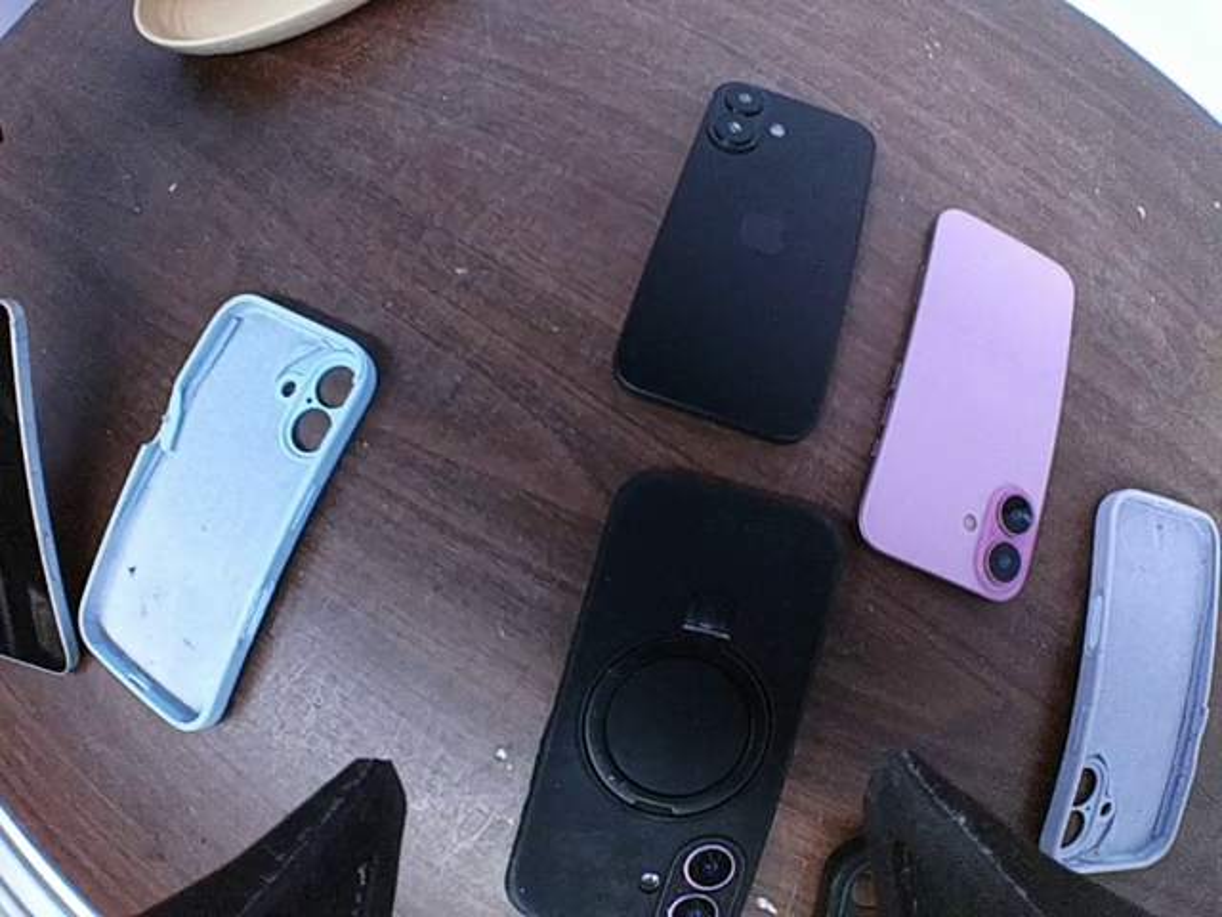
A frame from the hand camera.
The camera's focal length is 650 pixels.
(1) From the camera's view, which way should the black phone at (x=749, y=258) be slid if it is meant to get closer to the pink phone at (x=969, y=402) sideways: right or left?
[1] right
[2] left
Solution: 1
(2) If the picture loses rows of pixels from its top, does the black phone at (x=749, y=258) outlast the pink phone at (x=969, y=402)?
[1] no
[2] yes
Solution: 1
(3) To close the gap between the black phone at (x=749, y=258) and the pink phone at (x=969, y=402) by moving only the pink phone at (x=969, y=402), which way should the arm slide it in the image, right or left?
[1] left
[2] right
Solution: 1
